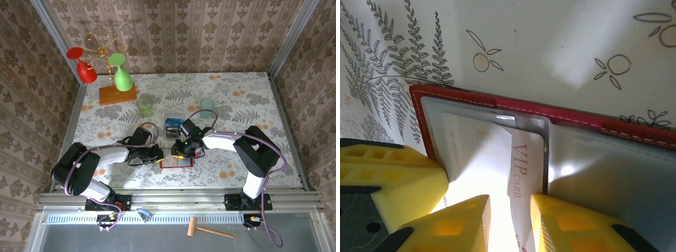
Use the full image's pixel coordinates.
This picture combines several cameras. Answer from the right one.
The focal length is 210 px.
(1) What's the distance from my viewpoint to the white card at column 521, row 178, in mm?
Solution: about 92 mm
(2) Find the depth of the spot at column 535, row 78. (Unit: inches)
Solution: about 2.9 in
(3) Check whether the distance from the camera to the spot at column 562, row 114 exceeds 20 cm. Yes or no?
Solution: no
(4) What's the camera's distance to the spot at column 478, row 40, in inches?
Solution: about 3.2 in
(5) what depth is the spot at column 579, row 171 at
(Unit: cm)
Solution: about 7.3 cm
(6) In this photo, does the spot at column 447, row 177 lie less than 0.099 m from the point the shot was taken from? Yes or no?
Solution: no
